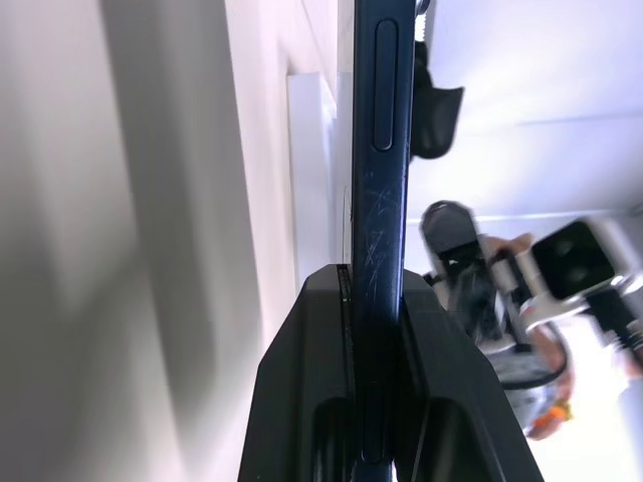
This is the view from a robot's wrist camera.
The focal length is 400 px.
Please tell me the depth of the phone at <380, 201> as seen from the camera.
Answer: about 2.6 in
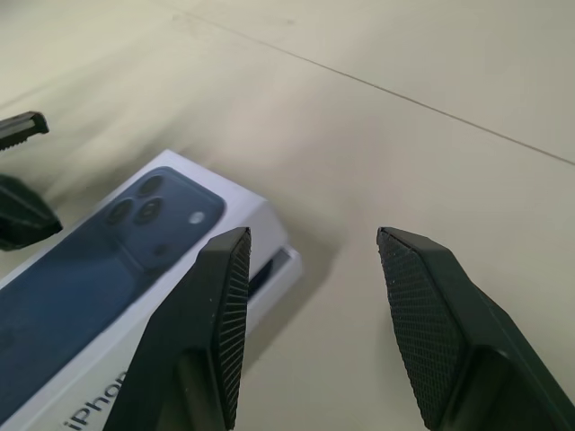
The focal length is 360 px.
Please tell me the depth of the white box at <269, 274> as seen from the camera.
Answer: about 6.1 in
